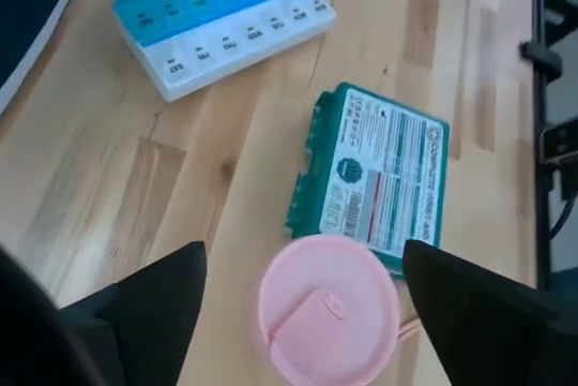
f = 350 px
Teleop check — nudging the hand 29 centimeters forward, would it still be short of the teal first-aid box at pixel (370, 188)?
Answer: no
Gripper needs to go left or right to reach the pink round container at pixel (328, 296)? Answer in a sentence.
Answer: In this image, the pink round container at pixel (328, 296) sits on the gripper's right.
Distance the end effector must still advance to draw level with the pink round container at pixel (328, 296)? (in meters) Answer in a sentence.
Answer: The approach-axis offset between the TCP and the pink round container at pixel (328, 296) is 0.076 meters.
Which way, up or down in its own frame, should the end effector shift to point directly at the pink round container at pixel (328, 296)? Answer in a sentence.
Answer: In the gripper's own frame, the vertical direction toward the pink round container at pixel (328, 296) is down.
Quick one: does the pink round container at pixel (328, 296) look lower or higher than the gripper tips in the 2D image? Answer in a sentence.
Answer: The pink round container at pixel (328, 296) is lower in the 2D image.
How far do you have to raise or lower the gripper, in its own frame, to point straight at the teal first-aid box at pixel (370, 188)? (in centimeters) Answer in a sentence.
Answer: The up/down offset of the teal first-aid box at pixel (370, 188) from the tool axis, in the tool frame, is 3.2 centimeters down.
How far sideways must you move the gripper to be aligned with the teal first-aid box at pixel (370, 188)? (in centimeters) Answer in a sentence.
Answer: The off-center distance of the teal first-aid box at pixel (370, 188) from the gripper centerline is 6.4 centimeters to the right.
